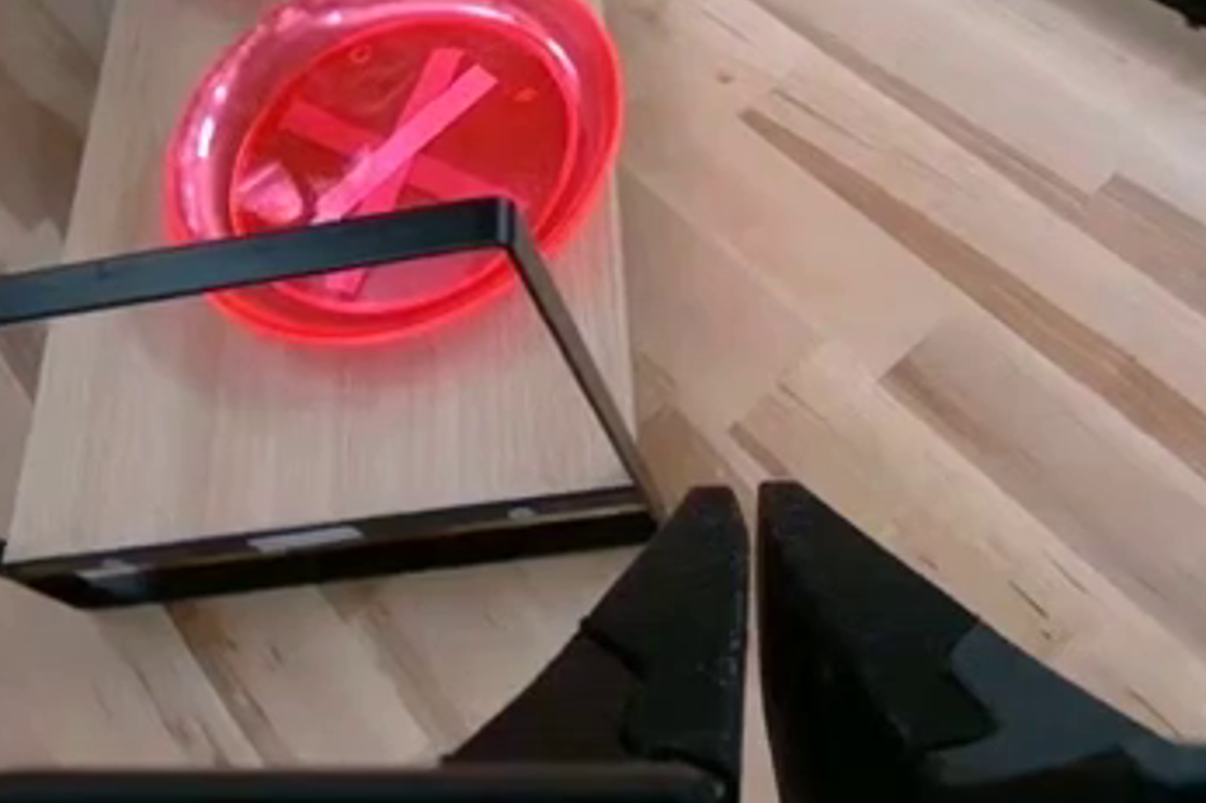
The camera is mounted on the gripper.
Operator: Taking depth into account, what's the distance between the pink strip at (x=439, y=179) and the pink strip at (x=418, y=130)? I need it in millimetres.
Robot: About 23 mm.
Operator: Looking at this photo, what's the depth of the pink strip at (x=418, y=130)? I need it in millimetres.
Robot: About 389 mm.
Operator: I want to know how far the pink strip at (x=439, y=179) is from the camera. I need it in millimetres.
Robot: About 379 mm.
